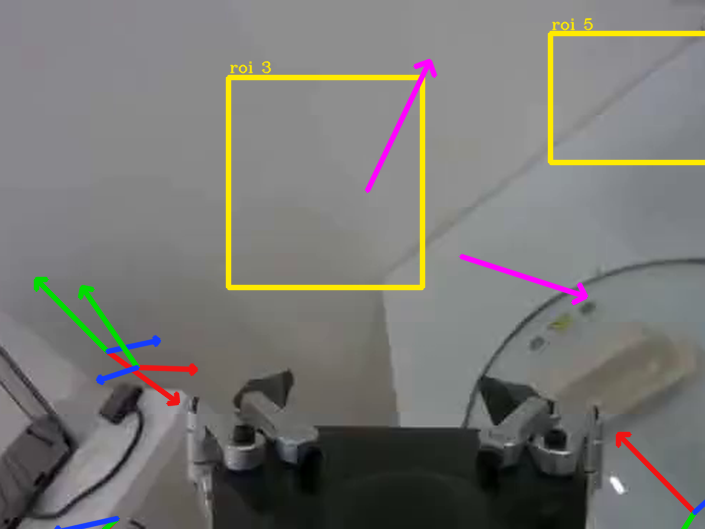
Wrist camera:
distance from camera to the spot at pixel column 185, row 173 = 27.3in
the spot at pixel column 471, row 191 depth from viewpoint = 27.8in
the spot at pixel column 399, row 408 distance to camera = 20.8in
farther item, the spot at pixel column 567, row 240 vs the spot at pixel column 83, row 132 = the spot at pixel column 83, row 132
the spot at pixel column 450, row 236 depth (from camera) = 28.0in
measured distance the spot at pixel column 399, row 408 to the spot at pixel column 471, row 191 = 13.7in
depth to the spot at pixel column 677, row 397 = 12.5in
